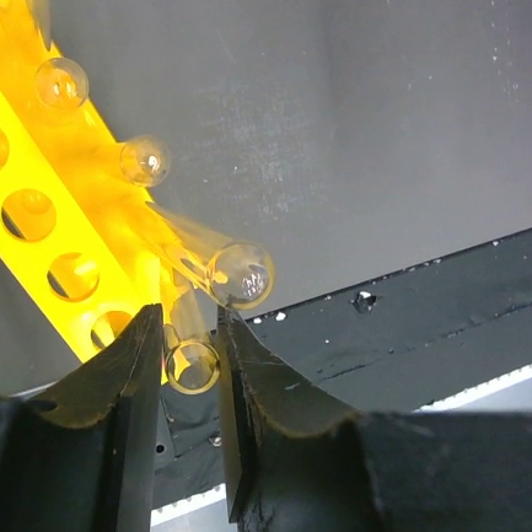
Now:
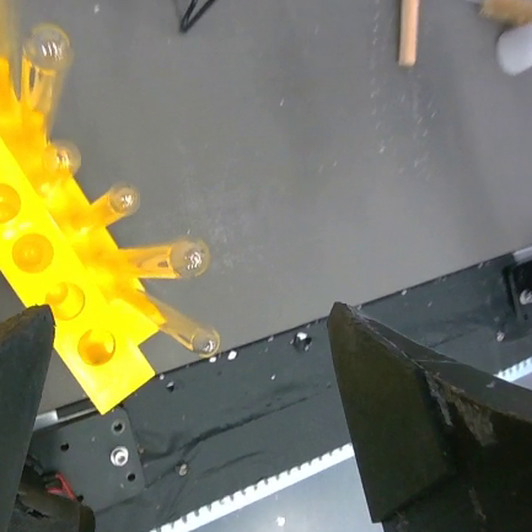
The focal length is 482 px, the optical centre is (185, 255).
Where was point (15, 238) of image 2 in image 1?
[4, 196]
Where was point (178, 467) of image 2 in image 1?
[213, 438]
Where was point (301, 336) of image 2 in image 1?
[364, 294]
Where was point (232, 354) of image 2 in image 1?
[281, 315]
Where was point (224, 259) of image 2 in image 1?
[278, 203]
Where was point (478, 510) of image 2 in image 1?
on the gripper
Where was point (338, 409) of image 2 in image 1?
[399, 377]
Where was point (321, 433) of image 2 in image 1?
[377, 402]
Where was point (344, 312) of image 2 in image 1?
on the gripper
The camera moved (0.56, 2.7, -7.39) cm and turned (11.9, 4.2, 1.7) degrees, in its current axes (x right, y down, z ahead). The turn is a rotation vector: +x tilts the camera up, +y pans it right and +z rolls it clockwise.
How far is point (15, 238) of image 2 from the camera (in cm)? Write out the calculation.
Match in image 1: (4, 196)
Lens distortion: small
With the camera's turn undone = (4, 196) rotated by (-11.9, -4.2, -1.7) degrees = (-37, 302)
Disparity in y = 302 - 238 = 64 px
Pixels from centre = 302 - 255 = 47 px
Depth = (focal length × move down - pixels from centre × move ahead) / disparity = (482 × 2.7 - 47 × (-7.39)) / 64 = (1301.4 - (-347.33)) / 64 = 1648.73 / 64 = 25.8 cm
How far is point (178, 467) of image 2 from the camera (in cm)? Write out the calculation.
Match in image 1: (213, 438)
Lens distortion: small
With the camera's turn undone = (213, 438) rotated by (-11.9, -4.2, -1.7) degrees = (186, 563)
Disparity in y = 563 - 467 = 96 px
Pixels from centre = 563 - 255 = 308 px
Depth = (focal length × move down - pixels from centre × move ahead) / disparity = (482 × 2.7 - 308 × (-7.39)) / 96 = (1301.4 - (-2276.12)) / 96 = 3577.52 / 96 = 37.3 cm
